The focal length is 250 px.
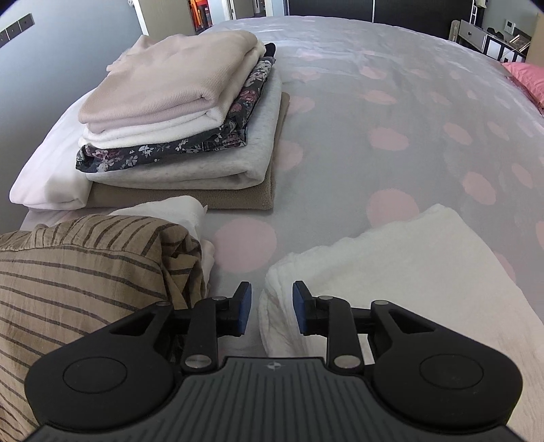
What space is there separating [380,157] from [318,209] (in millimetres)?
139

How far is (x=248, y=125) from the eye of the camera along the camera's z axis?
27.8 cm

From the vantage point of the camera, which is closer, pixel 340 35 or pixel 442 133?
pixel 442 133

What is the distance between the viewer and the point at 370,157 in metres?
0.342

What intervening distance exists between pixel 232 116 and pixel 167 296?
18.4 cm

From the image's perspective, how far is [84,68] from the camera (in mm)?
950

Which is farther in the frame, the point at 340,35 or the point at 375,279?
the point at 340,35

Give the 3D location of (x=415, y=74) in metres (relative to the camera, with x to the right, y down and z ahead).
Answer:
(0.391, -0.415, 0.521)

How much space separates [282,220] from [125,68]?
288mm

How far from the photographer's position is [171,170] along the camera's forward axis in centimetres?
25.8

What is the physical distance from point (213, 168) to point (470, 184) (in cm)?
37.6

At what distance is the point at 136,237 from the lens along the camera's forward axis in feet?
0.373

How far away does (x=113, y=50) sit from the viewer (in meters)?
1.091

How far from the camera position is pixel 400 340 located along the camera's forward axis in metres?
0.064

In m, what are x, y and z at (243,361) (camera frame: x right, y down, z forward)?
(-0.008, 0.036, 0.060)

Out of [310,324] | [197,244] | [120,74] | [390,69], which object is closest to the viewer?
[310,324]

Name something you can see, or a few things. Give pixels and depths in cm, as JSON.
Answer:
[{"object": "crumpled striped brown shirt", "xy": [78, 272], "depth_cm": 10.2}, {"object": "bed", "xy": [390, 112], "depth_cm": 41.0}]

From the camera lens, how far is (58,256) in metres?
0.108
